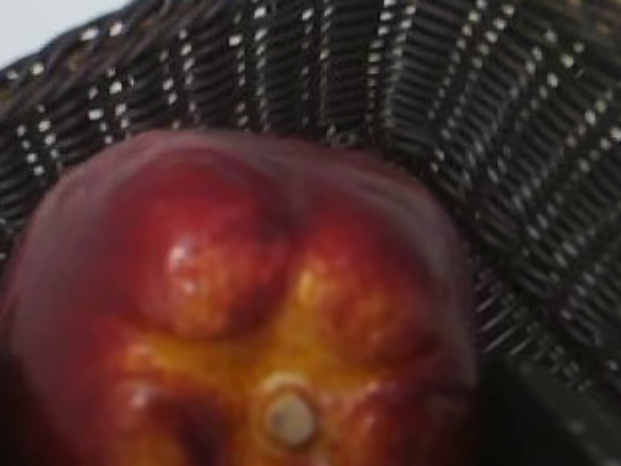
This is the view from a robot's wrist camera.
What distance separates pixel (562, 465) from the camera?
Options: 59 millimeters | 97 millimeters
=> 97 millimeters
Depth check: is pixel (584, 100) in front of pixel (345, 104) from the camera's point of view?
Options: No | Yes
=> Yes
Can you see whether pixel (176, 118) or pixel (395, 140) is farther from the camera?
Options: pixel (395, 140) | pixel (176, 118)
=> pixel (395, 140)
